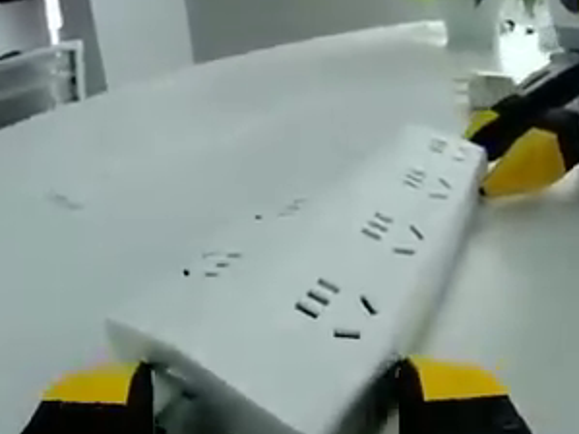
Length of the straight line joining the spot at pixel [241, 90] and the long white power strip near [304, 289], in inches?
19.5
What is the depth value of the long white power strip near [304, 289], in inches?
5.1
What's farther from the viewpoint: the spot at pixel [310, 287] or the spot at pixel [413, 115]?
spot at pixel [413, 115]
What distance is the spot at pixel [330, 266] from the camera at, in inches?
5.5
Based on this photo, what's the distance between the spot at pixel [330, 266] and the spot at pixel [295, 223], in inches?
1.0
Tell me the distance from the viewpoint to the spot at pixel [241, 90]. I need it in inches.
22.5
